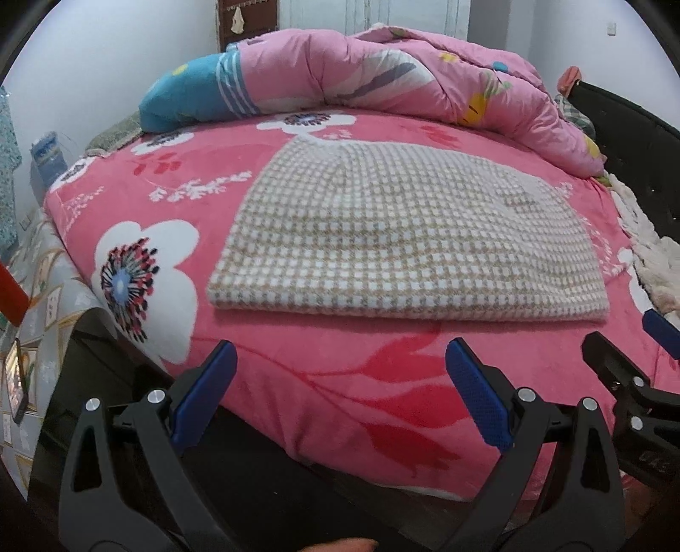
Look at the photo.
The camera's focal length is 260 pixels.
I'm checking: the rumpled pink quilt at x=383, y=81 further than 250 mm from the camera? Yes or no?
Yes.
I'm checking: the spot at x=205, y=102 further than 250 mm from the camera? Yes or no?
Yes.
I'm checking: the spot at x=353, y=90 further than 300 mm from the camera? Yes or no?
Yes.
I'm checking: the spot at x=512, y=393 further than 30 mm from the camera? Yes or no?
Yes.
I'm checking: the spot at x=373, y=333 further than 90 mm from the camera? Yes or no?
Yes.
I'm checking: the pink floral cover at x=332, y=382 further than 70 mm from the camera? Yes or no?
Yes.
